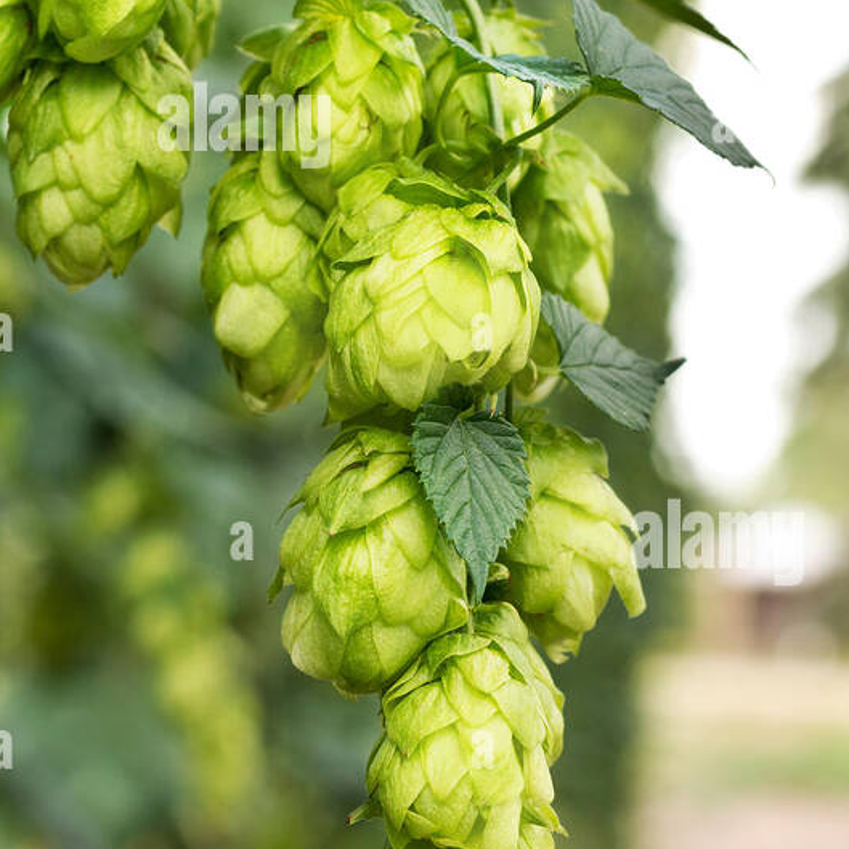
Estimate the distance between the camera and the green hop cone @ (x=366, y=565).
A: 85.2 centimeters
B: 43.3 centimeters
Answer:
B: 43.3 centimeters
Find the distance between the spot at pixel (x=517, y=785) and the camera.
A: 8.9 centimeters
B: 42.1 centimeters
C: 91.7 centimeters
D: 19.4 centimeters
Answer:
B: 42.1 centimeters
I'd like the distance from the camera to the spot at pixel (x=267, y=220).
A: 27.2 centimeters
B: 46.0 centimeters
C: 78.0 centimeters
D: 16.0 centimeters
Answer:
B: 46.0 centimeters
how far is it the spot at pixel (x=406, y=430) to the green hop cone @ (x=366, y=565)
A: 10.0 centimeters
B: 4.9 centimeters
C: 20.7 centimeters
D: 2.4 centimeters
Answer:
D: 2.4 centimeters
What depth does the camera see the spot at pixel (x=406, y=430) at?
A: 44.7 centimeters
B: 67.6 centimeters
C: 154.7 centimeters
D: 102.3 centimeters
Answer:
A: 44.7 centimeters
Range to the spot at pixel (x=34, y=52)?
A: 30.4 centimeters
B: 46.4 centimeters
Answer:
B: 46.4 centimeters
